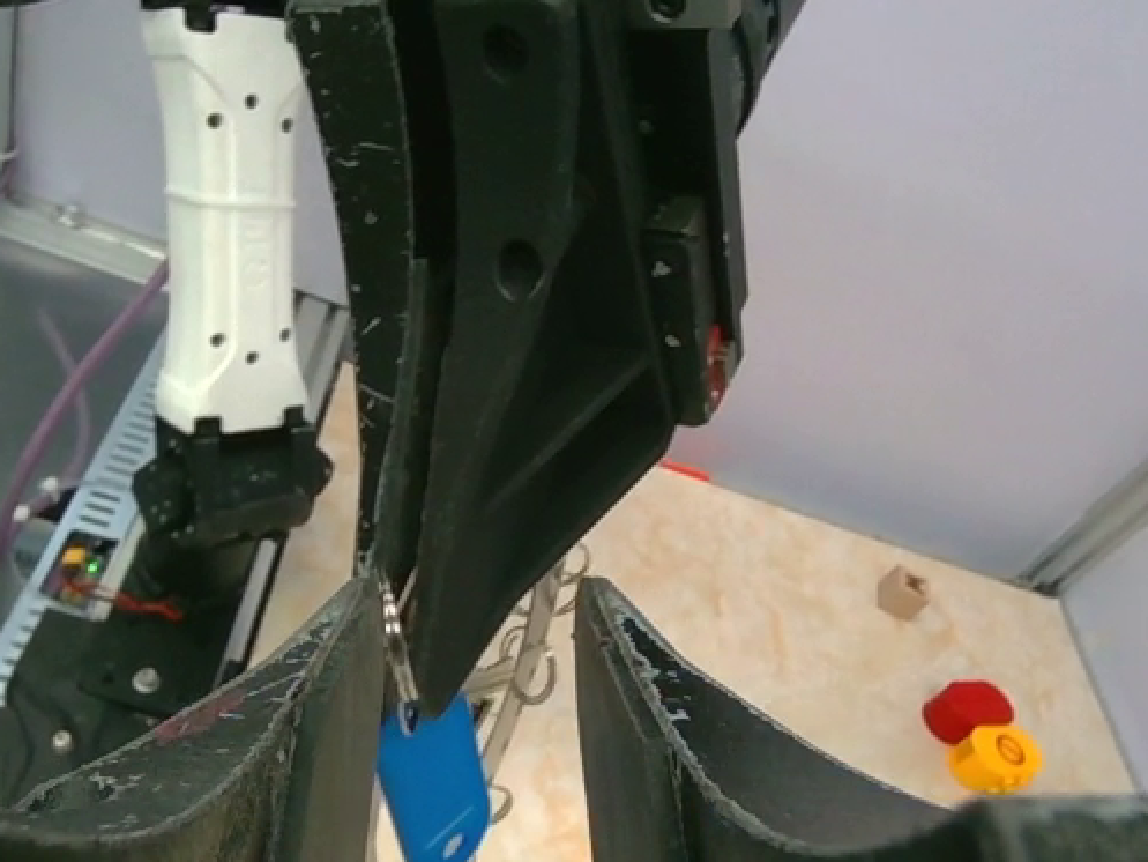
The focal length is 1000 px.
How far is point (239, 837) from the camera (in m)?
0.07
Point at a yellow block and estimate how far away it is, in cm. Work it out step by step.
Pixel: (999, 756)
Edges: (968, 788), (1024, 732)
Size in pixels = √((1024 − 968)² + (788 − 732)²) = 79 px
Actual size ≈ 5.9 cm
Depth = focal length × actual size / size in pixels = 1000 × 5.9 / 79 = 74.7 cm
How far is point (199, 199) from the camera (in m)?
0.46
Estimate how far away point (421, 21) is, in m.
0.16
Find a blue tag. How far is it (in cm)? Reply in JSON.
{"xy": [435, 791], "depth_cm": 18.7}
